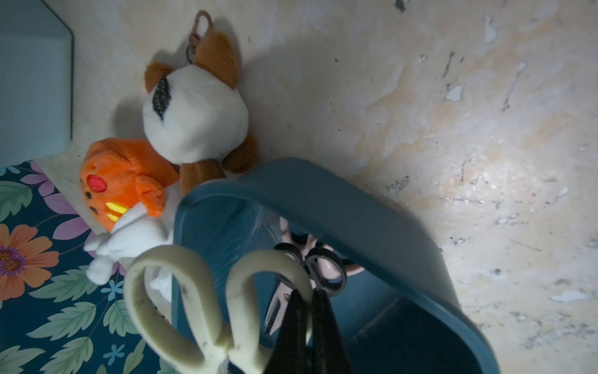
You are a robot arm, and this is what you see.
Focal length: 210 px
- the brown-and-white plush at pixel (197, 123)/point (102, 73) closer to camera: the brown-and-white plush at pixel (197, 123)
- point (494, 263)/point (88, 361) closer to camera: point (494, 263)
- point (548, 336)/point (451, 154) closer to camera: point (451, 154)
- point (397, 32)/point (61, 106) closer to camera: point (397, 32)
